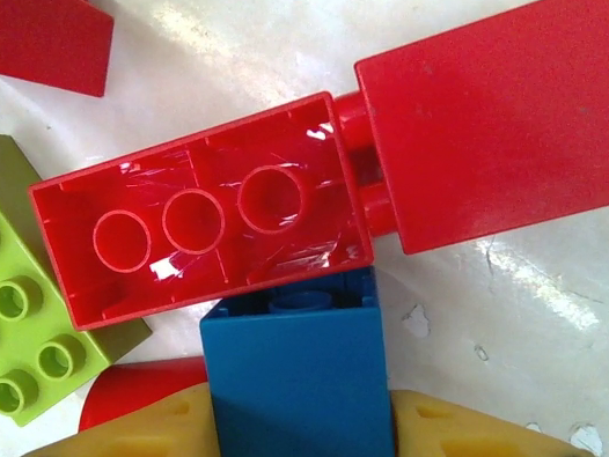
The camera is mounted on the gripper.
Question: Does the gap between the lens and point (x=210, y=41) exceed 150 millimeters? (Y/N)
Answer: N

Question: What distance separates point (x=595, y=382) from the camera?
Answer: Roughly 101 millimeters

Question: the depth at point (x=287, y=339)?
Answer: Roughly 77 millimeters

